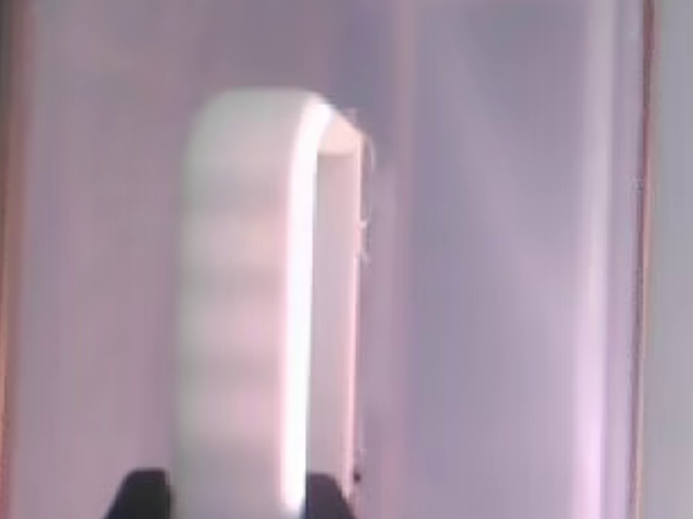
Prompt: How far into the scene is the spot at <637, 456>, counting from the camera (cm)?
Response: 27.1 centimetres

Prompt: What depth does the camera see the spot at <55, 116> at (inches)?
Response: 11.4 inches

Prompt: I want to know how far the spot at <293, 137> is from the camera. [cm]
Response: 10.5 centimetres

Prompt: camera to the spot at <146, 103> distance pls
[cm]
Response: 28.9 centimetres

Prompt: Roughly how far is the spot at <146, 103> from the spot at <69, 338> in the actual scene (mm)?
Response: 65 millimetres

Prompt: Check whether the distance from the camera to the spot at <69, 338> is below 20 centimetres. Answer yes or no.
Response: no

